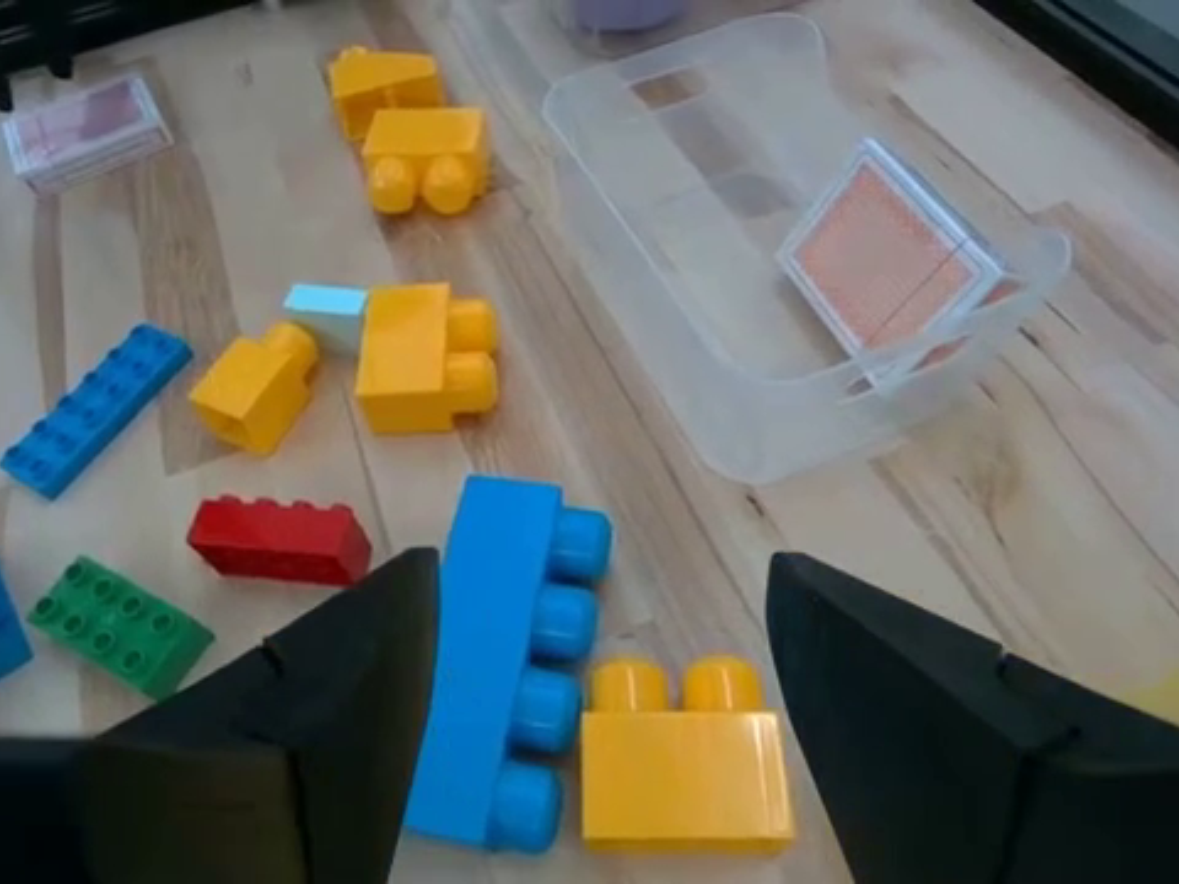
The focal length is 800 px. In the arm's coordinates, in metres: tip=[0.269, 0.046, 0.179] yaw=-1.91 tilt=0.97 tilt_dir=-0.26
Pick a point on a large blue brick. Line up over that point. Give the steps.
Large blue brick: at (499, 651)
Spot straight below the gripper: (626, 810)
Gap right in the image ≈ -0.040 m
Gap up in the image ≈ 0.051 m
Image right, in the arm's axes = (cos(yaw), sin(yaw)) = (cos(-1.91), sin(-1.91)) = (-0.333, -0.943)
Image up, in the arm's axes = (-sin(yaw), cos(yaw)) = (0.943, -0.333)
Move = gap right · image right + gap up · image up = -0.040 · (-0.333, -0.943) + 0.051 · (0.943, -0.333) = (0.061, 0.021) m
Target = tip + move = (0.269, 0.046) + (0.061, 0.021) = (0.330, 0.067) m
Length of the move = √(0.061² + 0.021²) = 0.065 m
Lined up to begin with (within 0.02 m)? 0.065 ≥ 0.02, so no
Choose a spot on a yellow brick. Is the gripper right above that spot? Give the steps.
Yellow brick: at (674, 762)
Spot straight below the gripper: (626, 810)
Gap right in the image ≈ 0.016 m
Gap up in the image ≈ 0.014 m
Image right, in the arm's axes = (cos(yaw), sin(yaw)) = (cos(-1.91), sin(-1.91)) = (-0.333, -0.943)
Image up, in the arm's axes = (-sin(yaw), cos(yaw)) = (0.943, -0.333)
Move = gap right · image right + gap up · image up = 0.016 · (-0.333, -0.943) + 0.014 · (0.943, -0.333) = (0.008, -0.020) m
Target = tip + move = (0.269, 0.046) + (0.008, -0.020) = (0.277, 0.026) m
Length of the move = √(0.008² + (-0.020)²) = 0.022 m
Lined up (within 0.02 m)? 0.022 ≥ 0.02, so no
